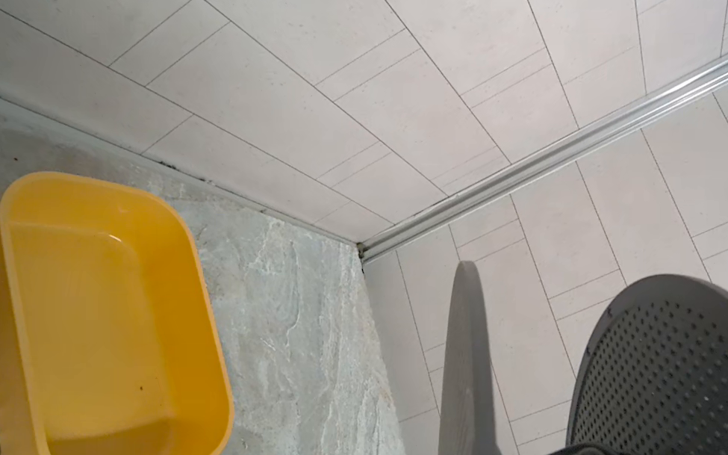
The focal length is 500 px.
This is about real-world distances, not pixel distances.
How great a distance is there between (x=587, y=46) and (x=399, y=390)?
64.4cm

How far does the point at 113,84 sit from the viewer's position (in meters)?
0.576

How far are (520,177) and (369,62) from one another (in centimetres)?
40.0

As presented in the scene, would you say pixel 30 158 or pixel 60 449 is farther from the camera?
pixel 30 158

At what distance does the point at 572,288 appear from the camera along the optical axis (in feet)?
2.640

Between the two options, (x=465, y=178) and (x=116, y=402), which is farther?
(x=465, y=178)

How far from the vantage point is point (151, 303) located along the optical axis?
1.828ft

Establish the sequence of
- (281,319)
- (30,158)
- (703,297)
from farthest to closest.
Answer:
(281,319), (30,158), (703,297)

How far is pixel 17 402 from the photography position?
0.390 metres

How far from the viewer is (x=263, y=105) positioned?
645mm

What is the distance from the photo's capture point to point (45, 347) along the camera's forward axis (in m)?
0.467

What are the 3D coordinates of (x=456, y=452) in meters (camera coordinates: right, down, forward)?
(0.018, 0.041, 0.095)

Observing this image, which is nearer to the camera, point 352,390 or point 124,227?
point 124,227

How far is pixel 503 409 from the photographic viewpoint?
826mm

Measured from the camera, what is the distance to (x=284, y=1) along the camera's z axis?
1.722ft

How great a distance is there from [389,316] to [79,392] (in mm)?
590

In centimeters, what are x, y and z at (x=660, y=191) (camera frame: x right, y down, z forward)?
(49.6, -5.5, 75.7)

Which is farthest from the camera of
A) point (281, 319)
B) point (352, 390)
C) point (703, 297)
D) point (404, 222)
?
point (404, 222)

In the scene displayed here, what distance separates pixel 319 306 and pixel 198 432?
318 mm

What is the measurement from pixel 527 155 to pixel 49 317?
0.701 meters

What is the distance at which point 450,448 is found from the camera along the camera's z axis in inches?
4.11

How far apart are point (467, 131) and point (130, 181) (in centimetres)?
44.9

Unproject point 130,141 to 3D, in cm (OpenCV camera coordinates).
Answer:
(-25.9, -9.1, 65.4)
